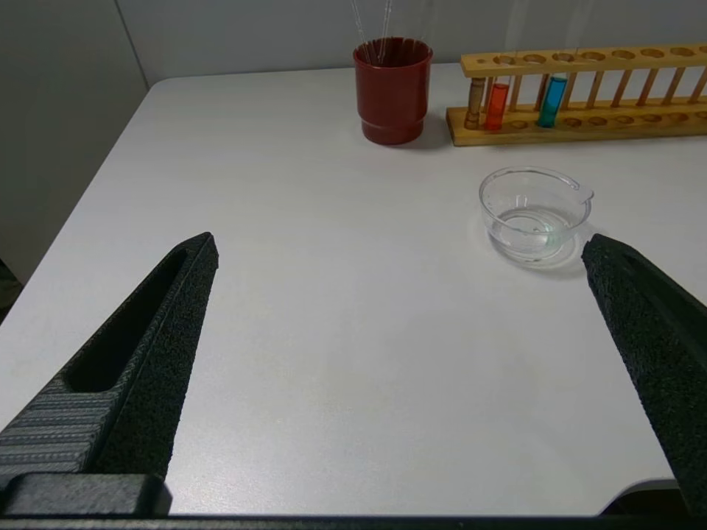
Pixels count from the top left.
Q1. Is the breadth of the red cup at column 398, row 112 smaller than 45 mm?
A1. No.

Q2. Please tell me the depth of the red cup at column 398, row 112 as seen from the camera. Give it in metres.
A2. About 0.497 m.

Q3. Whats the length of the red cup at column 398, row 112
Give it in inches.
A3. About 4.5 in.

